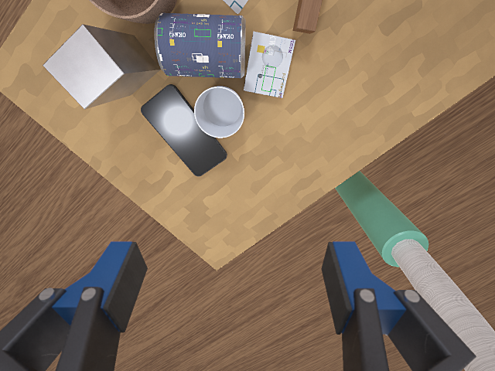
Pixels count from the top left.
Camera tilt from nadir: 25°
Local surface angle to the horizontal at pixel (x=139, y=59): 90°
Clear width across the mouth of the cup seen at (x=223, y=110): 3 inches
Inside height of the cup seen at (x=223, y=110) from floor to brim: 2 inches
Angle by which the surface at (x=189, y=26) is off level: 34°
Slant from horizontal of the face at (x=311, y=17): 0°
